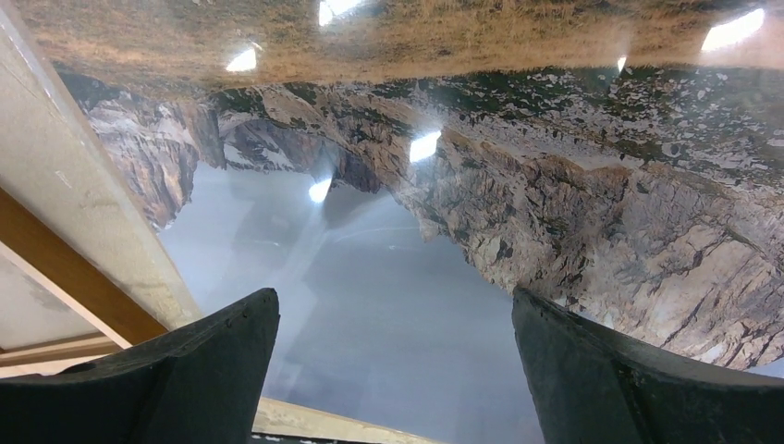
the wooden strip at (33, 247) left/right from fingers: left 203 mm
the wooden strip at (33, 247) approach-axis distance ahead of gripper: 62 mm
